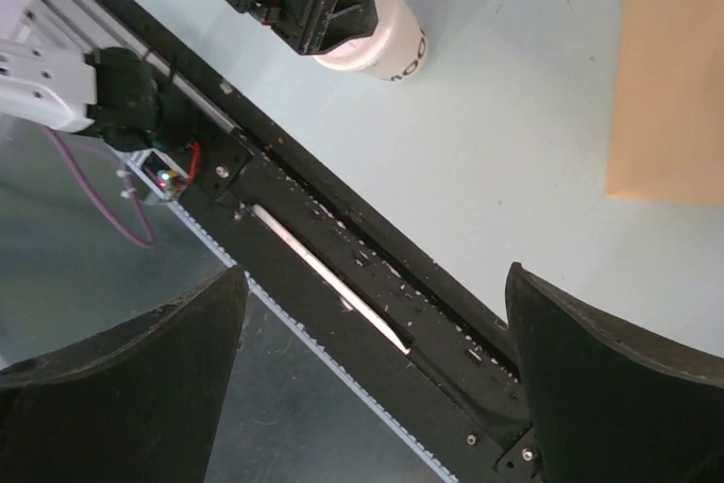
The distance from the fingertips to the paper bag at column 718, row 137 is 17.9 centimeters.
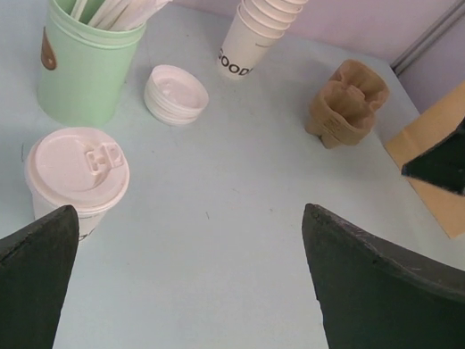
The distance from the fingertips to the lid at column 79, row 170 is 21.0 centimeters.
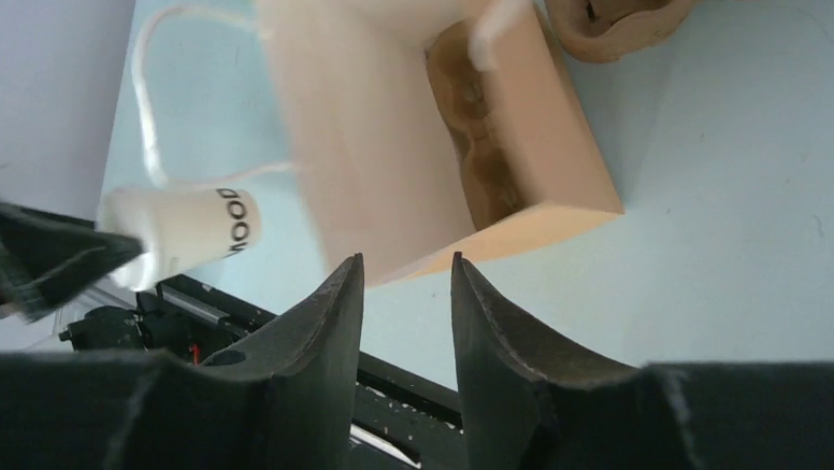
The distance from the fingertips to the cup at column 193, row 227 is 30.3 centimeters.
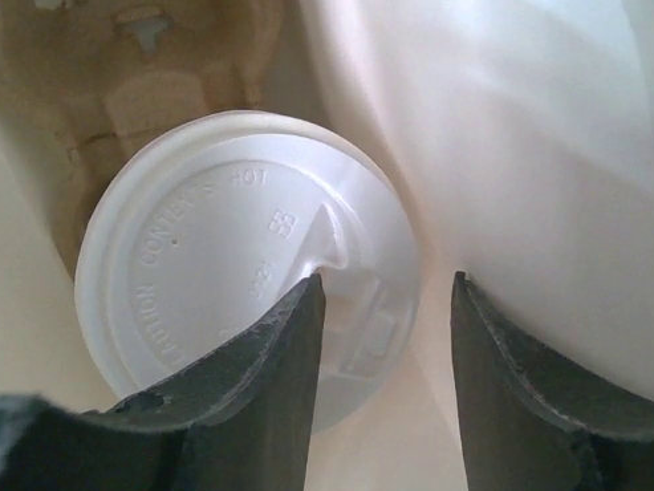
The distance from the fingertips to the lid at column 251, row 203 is 4.0 centimeters.
